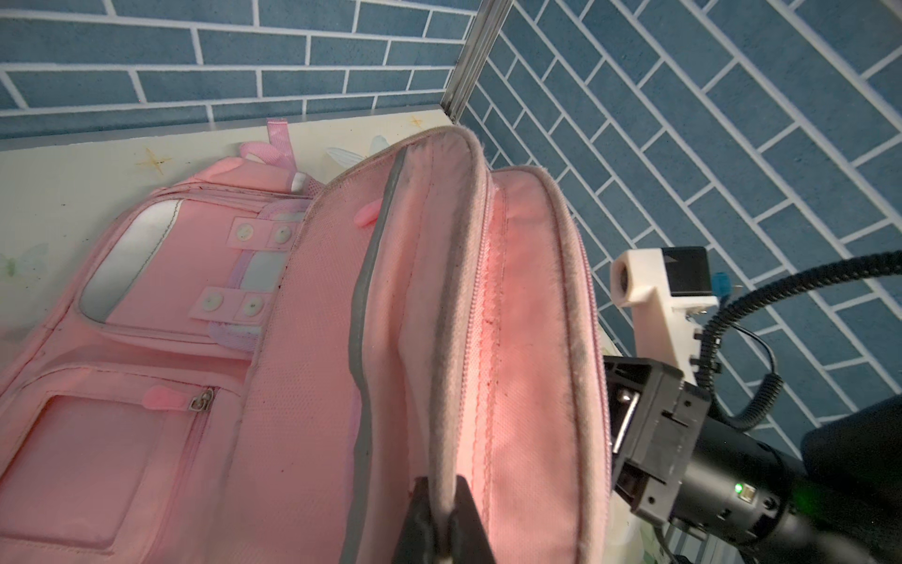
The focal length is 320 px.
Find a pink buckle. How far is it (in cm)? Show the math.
Location: (236, 306)
Endpoints: (228, 322), (232, 288)
Size in pixels = sqrt((232 - 228)**2 + (322 - 288)**2) = 34 px
Physical size ~ 2.8 cm
Distance from the camera = focal length * physical size / size in pixels = 320 * 2.8 / 34 = 26.4 cm
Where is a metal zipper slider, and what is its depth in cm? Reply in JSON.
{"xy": [202, 400], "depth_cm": 21.6}
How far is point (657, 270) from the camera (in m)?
0.19
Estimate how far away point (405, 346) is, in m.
0.11
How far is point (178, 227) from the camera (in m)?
0.28
